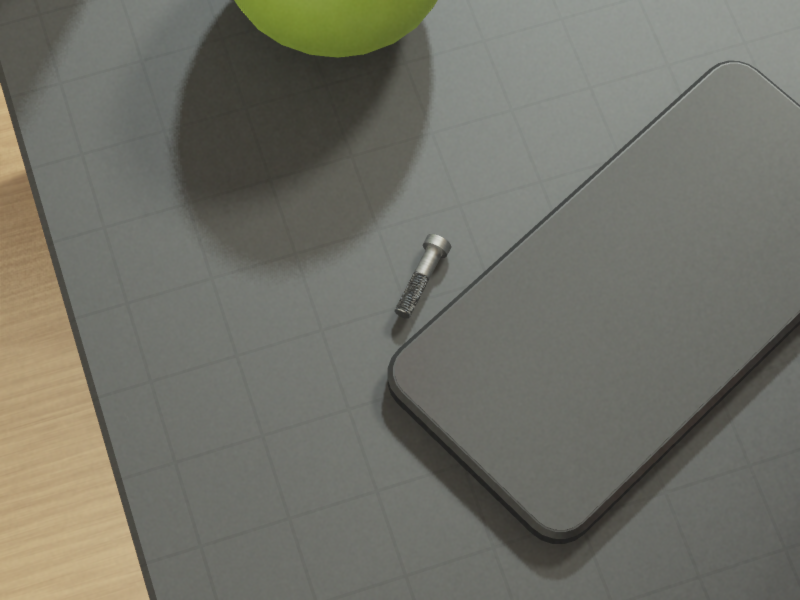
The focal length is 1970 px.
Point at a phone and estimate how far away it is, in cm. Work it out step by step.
Pixel: (621, 310)
Edge pixels: (554, 208), (731, 390)
Size in the image = √((731 - 554)² + (390 - 208)²) = 254 px
Actual size ≈ 7.3 cm
Distance = focal length × actual size / size in the image = 1970 × 7.3 / 254 = 56.6 cm
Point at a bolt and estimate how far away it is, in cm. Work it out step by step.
Pixel: (422, 273)
Edge pixels: (401, 316), (441, 236)
Size in the image = √((441 - 401)² + (316 - 236)²) = 89 px
Actual size ≈ 2.6 cm
Distance = focal length × actual size / size in the image = 1970 × 2.6 / 89 = 57.6 cm
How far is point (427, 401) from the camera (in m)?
0.543
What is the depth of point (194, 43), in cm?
59.6
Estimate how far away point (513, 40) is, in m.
0.598
